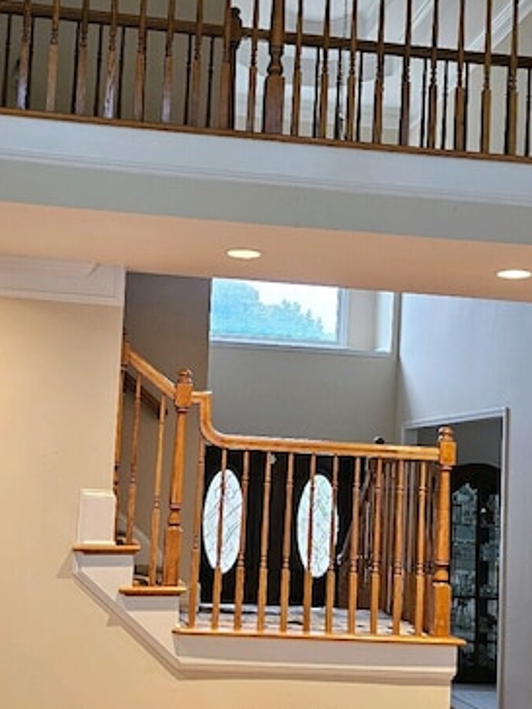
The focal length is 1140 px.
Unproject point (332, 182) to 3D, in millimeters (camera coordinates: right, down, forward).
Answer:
(246, -648, 4344)

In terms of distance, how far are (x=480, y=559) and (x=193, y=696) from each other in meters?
5.33

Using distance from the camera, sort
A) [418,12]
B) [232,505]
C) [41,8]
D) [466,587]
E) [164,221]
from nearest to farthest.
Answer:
[164,221]
[41,8]
[232,505]
[418,12]
[466,587]

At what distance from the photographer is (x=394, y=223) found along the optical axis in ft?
14.3

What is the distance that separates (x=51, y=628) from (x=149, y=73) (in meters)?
3.04

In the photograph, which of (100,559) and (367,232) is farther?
(100,559)

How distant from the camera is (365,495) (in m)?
5.68

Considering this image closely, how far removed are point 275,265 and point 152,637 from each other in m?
1.86

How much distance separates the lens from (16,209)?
4211 mm

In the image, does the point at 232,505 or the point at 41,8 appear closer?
the point at 41,8

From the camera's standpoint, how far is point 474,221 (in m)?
4.42

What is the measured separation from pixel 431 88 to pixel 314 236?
741mm

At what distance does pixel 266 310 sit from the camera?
408 inches

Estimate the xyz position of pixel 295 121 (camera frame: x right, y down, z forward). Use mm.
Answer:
(112, -923, 4578)

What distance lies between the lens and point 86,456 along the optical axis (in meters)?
5.44

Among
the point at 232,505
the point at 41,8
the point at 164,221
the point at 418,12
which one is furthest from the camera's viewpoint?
the point at 418,12

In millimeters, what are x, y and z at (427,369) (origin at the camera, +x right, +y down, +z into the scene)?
(1333, 128, 9528)

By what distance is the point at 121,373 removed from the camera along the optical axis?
5.59m

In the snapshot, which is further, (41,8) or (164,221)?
(41,8)

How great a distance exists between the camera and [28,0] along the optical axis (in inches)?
166

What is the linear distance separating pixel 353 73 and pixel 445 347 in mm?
5029

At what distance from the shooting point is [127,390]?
652 cm

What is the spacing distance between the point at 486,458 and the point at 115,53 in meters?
6.82
